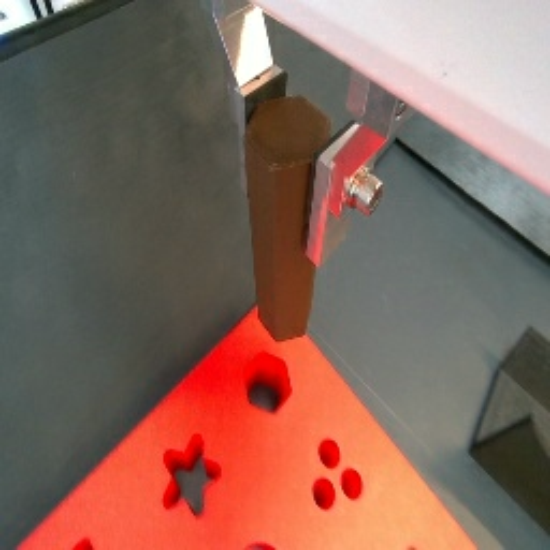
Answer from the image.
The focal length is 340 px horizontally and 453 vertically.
Input: Point column 190, row 222 — depth, in m? Leave out the unit.
Output: 0.277
Input: What depth does the camera see the star cutout @ column 192, row 473 at, in m? Leave out the unit.
Output: 0.257
Input: Is it point column 52, row 417 or the hexagonal cutout @ column 263, row 394 that's farther from the camera?
Output: hexagonal cutout @ column 263, row 394
Input: How far does the camera sit from point column 99, row 63, in m? Leave out the unit.
Output: 0.230
